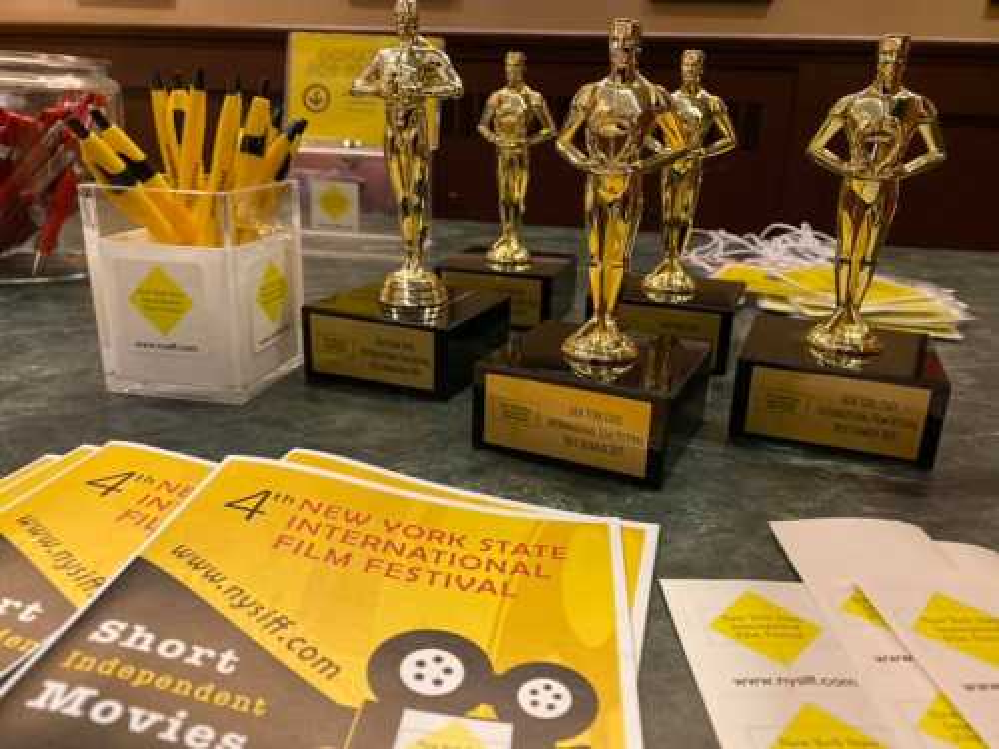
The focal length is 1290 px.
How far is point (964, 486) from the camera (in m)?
0.532
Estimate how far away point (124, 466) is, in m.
0.503
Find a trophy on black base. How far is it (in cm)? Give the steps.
Pixel: (602, 360)
Edge pixels: (582, 464), (634, 20)
Apparent span = √((634 - 582)² + (464 - 20)²) = 447 px
True span ≈ 18.6 cm
Depth = focal length × true span / apparent span = 1290 × 18.6 / 447 = 53.7 cm
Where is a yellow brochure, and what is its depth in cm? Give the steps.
Pixel: (632, 530)
Edge pixels: (292, 450), (652, 578)
Apparent span = √((652 - 292)² + (578 - 450)²) = 382 px
True span ≈ 13.7 cm
Depth = focal length × true span / apparent span = 1290 × 13.7 / 382 = 46.3 cm
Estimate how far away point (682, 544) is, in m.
0.480
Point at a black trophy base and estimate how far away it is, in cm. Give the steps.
Pixel: (592, 406)
Edge pixels: (474, 400), (704, 408)
Apparent span = √((704 - 474)² + (408 - 400)²) = 230 px
True span ≈ 9.6 cm
Depth = focal length × true span / apparent span = 1290 × 9.6 / 230 = 53.8 cm
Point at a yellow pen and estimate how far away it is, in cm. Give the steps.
Pixel: (220, 162)
Edge pixels: (200, 242), (238, 80)
Apparent span = √((238 - 200)² + (242 - 80)²) = 166 px
True span ≈ 7.6 cm
Depth = focal length × true span / apparent span = 1290 × 7.6 / 166 = 59.1 cm
